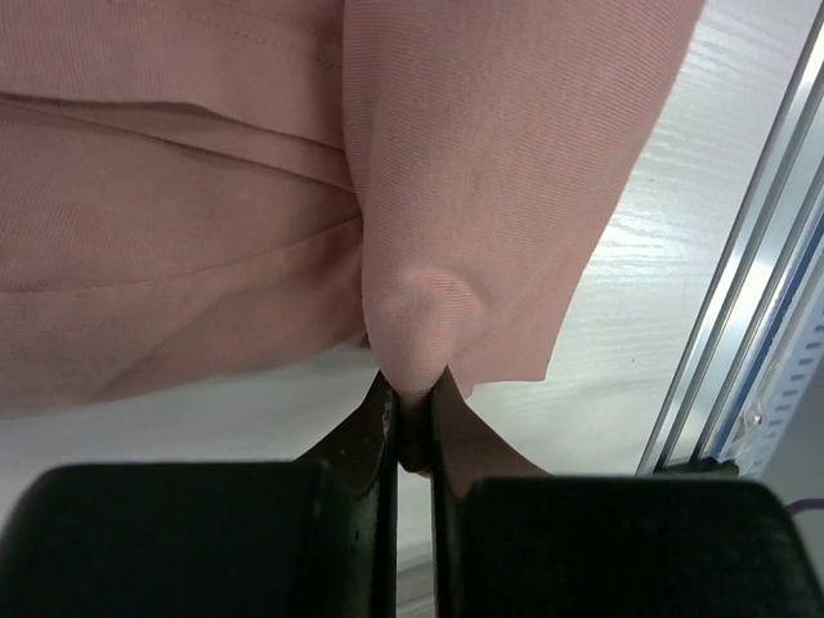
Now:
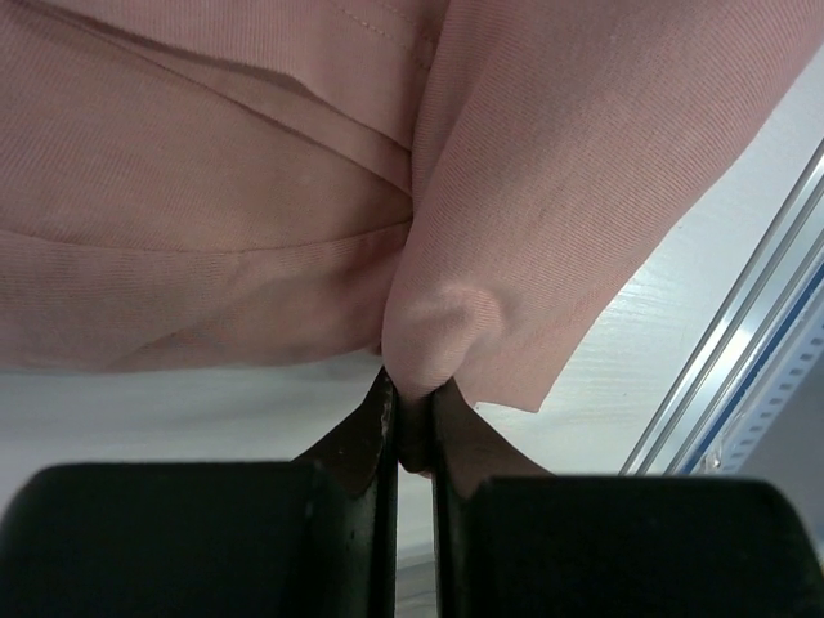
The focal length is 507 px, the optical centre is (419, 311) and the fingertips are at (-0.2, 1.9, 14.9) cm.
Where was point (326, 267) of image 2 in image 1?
[280, 273]
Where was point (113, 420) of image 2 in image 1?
[114, 446]
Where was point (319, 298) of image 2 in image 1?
[282, 303]
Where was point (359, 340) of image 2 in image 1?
[335, 336]
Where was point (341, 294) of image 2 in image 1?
[304, 296]
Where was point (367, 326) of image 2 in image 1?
[340, 322]
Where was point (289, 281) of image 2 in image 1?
[247, 292]
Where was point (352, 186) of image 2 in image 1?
[290, 193]
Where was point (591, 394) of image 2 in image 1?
[597, 364]
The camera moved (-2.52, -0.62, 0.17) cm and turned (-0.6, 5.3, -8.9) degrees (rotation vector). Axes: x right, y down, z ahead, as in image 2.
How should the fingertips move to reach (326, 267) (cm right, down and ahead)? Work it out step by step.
Match in image 1: (280, 273)
Lens distortion: small
Without the rotation = (280, 273) rotated by (0.6, -5.3, 8.9) degrees = (236, 241)
Disparity in x = 236 - 326 = -90 px
Pixels from centre = 236 - 419 = -183 px
Depth = (focal length · move right - pixels from centre · move ahead) / disparity = (507 · (-2.52) - (-183) · 0.17) / (-90) = (-1277.64 - (-31.11)) / (-90) = -1246.53 / (-90) = 13.9 cm
Right of the camera = (x - centre x) · depth / focal length = (326 - 419) · 13.9 / 507 = -2.5 cm
Down from the camera = (y - centre y) · depth / focal length = (267 - 311) · 13.9 / 507 = -1.2 cm
From the fingertips = (right, down, depth) - fingertips = (-2.5, -1.2, 13.9) - (-0.2, 1.9, 14.9) = (-2.3, -3.1, -1.0) cm
Between the fingers? no
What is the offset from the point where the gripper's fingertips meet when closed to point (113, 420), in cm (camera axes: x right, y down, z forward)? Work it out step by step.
Match in image 1: (114, 446)
Lens distortion: small
Without the rotation = (114, 446) rotated by (0.6, -5.3, 8.9) degrees = (29, 393)
Disparity in x = 29 - 113 = -84 px
Pixels from centre = 29 - 419 = -390 px
Depth = (focal length · move right - pixels from centre · move ahead) / disparity = (507 · (-2.52) - (-390) · 0.17) / (-84) = (-1277.64 - (-66.3)) / (-84) = -1211.34 / (-84) = 14.4 cm
Right of the camera = (x - centre x) · depth / focal length = (113 - 419) · 14.4 / 507 = -8.7 cm
Down from the camera = (y - centre y) · depth / focal length = (420 - 311) · 14.4 / 507 = 3.1 cm
From the fingertips = (right, down, depth) - fingertips = (-8.7, 3.1, 14.4) - (-0.2, 1.9, 14.9) = (-8.5, 1.2, -0.5) cm
Between the fingers? no
